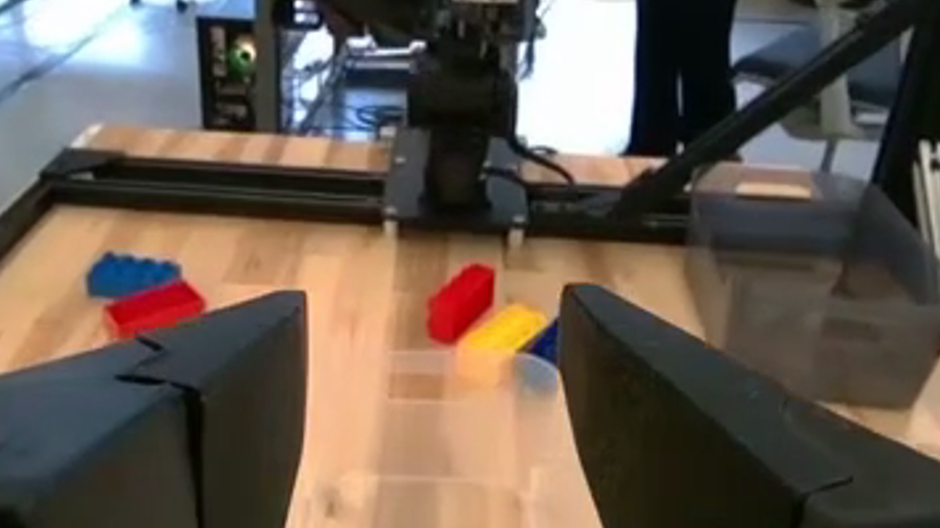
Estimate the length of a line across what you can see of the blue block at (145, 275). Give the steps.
Real span ≈ 6.9 cm
Opposite edges: (88, 275), (178, 275)
Span in the image = 178 - 88 = 90 px
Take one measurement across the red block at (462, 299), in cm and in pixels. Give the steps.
Real span ≈ 6.8 cm
Opposite edges: (429, 333), (492, 270)
Span in the image = √((492 - 429)² + (333 - 270)²) = 89 px
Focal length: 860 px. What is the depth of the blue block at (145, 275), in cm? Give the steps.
Distance = focal length · real span / span in the image = 860 · 6.9 / 90 = 65.9 cm
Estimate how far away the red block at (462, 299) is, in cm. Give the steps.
Distance = focal length · real span / span in the image = 860 · 6.8 / 89 = 65.7 cm
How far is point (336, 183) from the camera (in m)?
0.809
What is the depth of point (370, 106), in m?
2.882
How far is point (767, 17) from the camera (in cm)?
382.4
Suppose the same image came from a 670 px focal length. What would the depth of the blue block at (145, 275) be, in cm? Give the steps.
Distance = focal length · real span / span in the image = 670 · 6.9 / 90 = 51.4 cm
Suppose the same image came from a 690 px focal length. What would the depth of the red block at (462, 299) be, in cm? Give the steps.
Distance = focal length · real span / span in the image = 690 · 6.8 / 89 = 52.7 cm
